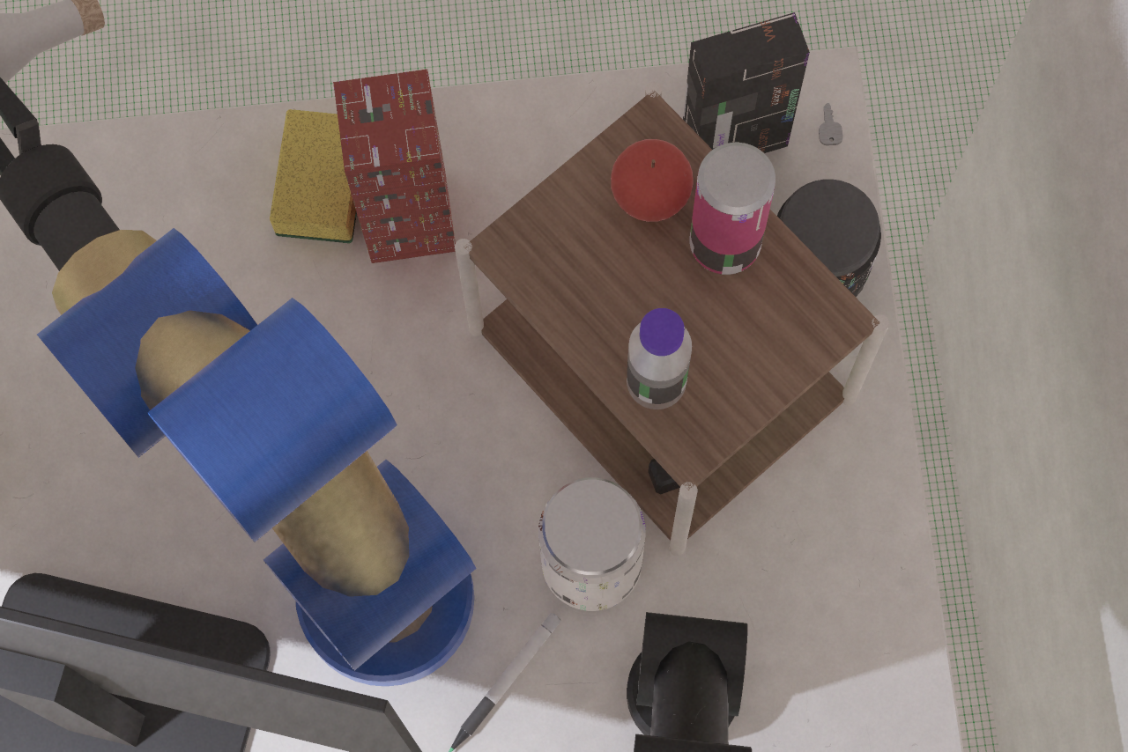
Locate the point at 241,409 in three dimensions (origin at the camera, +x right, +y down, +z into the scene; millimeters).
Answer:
(-197, 20, 1320)

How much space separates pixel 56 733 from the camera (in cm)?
169.8

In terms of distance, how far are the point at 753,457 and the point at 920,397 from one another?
27.30 inches

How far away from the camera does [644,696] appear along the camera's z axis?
60.26 inches

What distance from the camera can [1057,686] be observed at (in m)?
1.996

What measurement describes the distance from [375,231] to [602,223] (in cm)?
22.7

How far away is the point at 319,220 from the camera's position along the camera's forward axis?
178.7cm

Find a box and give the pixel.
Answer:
[395,165]

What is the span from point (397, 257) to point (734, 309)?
35.1 cm

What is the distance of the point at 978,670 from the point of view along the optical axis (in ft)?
7.594

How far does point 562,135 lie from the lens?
72.64 inches

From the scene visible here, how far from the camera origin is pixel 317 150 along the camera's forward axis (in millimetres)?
1804

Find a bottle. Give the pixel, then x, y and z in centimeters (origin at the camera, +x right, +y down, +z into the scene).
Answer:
[658, 359], at (6.4, -1.1, 146.5)

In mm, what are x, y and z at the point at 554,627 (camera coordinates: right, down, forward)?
(-7, 200, 1719)

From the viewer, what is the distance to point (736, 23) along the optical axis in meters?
2.528

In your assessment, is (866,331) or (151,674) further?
(866,331)

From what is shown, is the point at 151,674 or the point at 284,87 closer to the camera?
the point at 151,674

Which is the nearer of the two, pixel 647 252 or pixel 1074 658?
pixel 647 252

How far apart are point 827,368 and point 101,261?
521mm
